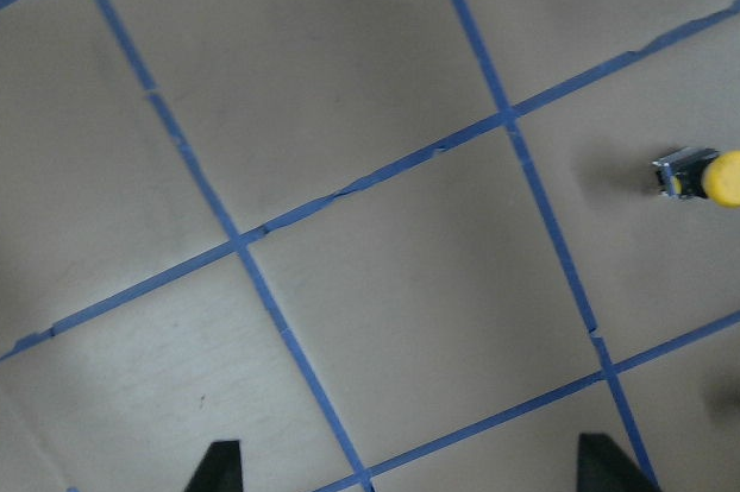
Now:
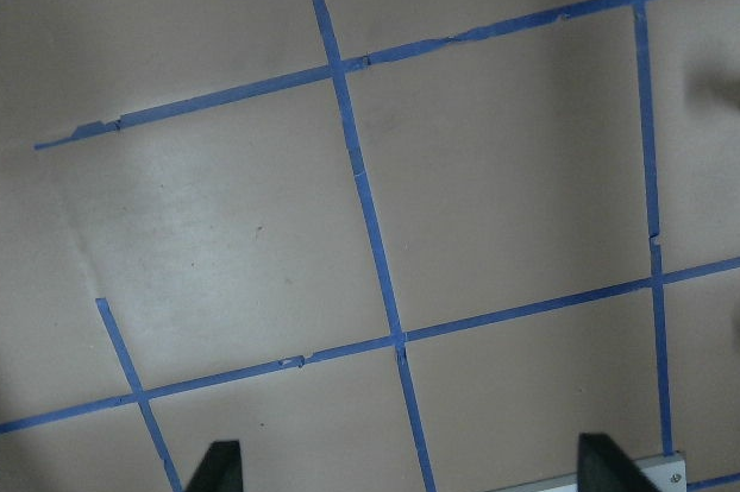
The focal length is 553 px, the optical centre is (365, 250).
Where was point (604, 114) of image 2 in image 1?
[507, 228]
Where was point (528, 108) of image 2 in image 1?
[430, 238]
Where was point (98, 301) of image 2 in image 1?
[69, 491]
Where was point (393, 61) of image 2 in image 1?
[289, 224]
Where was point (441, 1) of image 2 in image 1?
[320, 163]
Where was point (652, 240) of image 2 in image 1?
[592, 334]
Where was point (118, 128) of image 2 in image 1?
[52, 335]
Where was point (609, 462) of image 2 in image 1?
on the gripper
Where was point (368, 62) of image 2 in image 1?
[265, 231]
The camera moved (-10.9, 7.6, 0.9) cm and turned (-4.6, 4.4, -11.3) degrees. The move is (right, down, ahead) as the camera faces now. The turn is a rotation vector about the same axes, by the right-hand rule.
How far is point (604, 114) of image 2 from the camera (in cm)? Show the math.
Match in image 1: (507, 228)
Lens distortion: small
With the camera's turn undone = (507, 228) rotated by (4.6, -4.4, 11.3) degrees = (469, 208)
Disparity in x = 469 - 604 = -135 px
Pixels from centre = 469 - 365 = 104 px
Depth = (focal length · move right - pixels from centre · move ahead) / disparity = (553 · (-10.9) - 104 · 0.9) / (-135) = (-6027.7 - 93.6) / (-135) = -6121.3 / (-135) = 45.3 cm
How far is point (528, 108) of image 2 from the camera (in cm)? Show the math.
Match in image 1: (430, 238)
Lens distortion: small
With the camera's turn undone = (430, 238) rotated by (4.6, -4.4, 11.3) degrees = (393, 203)
Disparity in x = 393 - 528 = -135 px
Pixels from centre = 393 - 365 = 28 px
Depth = (focal length · move right - pixels from centre · move ahead) / disparity = (553 · (-10.9) - 28 · 0.9) / (-135) = (-6027.7 - 25.2) / (-135) = -6052.9 / (-135) = 44.8 cm
